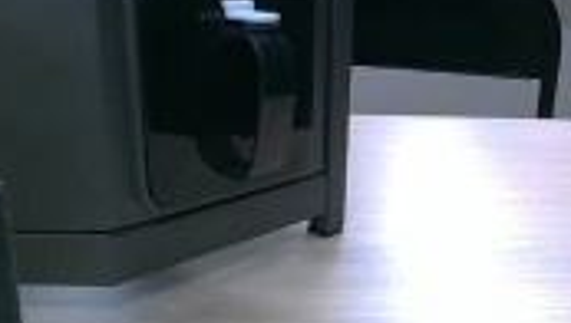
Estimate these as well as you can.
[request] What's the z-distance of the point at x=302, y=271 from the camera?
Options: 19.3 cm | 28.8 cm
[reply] 28.8 cm
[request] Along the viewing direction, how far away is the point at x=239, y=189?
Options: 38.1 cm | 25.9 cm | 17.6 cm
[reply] 25.9 cm
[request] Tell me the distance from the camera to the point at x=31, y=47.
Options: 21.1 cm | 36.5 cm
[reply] 21.1 cm
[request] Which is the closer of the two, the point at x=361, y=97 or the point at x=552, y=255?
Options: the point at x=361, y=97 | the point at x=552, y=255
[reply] the point at x=552, y=255
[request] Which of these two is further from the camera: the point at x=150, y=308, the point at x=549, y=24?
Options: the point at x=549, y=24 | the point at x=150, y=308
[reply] the point at x=549, y=24
